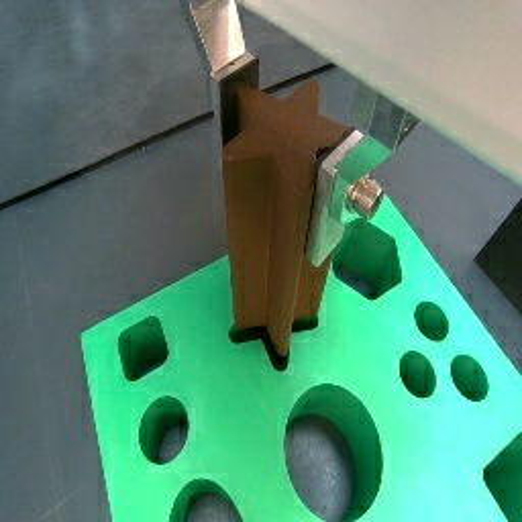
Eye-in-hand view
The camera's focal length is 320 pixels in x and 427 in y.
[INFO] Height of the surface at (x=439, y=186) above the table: 0 millimeters.
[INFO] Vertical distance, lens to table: 229 millimeters.
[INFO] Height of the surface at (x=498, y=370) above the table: 50 millimeters.
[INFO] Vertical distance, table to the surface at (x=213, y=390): 49 millimeters.
